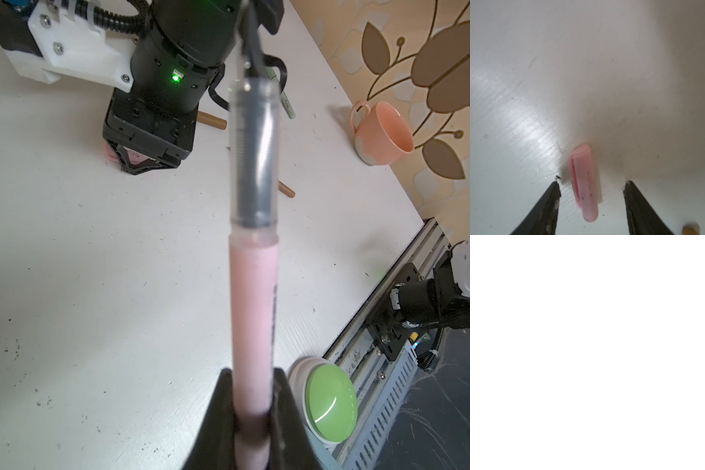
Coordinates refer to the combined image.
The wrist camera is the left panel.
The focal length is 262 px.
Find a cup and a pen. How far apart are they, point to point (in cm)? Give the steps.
Cup: pixel (381, 135), depth ~ 49.6 cm
Pen: pixel (252, 293), depth ~ 5.9 cm
Difference across the image ~ 30.9 cm
Depth difference = 49.6 - 5.9 = 43.7 cm
Distance = sqrt(difference across the image**2 + depth difference**2) = sqrt(30.9**2 + 43.7**2) = 53.5 cm
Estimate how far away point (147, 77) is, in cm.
19.2
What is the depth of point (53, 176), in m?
0.257
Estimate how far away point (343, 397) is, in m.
0.298
